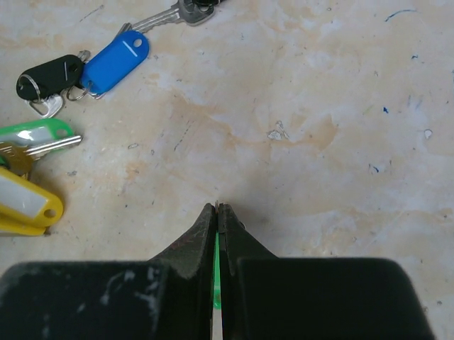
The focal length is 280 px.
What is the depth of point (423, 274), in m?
0.147
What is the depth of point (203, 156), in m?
0.165
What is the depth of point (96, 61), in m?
0.172
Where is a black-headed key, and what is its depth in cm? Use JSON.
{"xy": [46, 79], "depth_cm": 17.3}
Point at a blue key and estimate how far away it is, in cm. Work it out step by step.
Position in the image: (122, 56)
Edges: (86, 88), (144, 35)
Apparent size = √((144 − 86)² + (88 − 35)²) = 79 px
Physical size ≈ 4.9 cm
Distance from the camera = focal length × physical size / apparent size = 280 × 4.9 / 79 = 17.4 cm
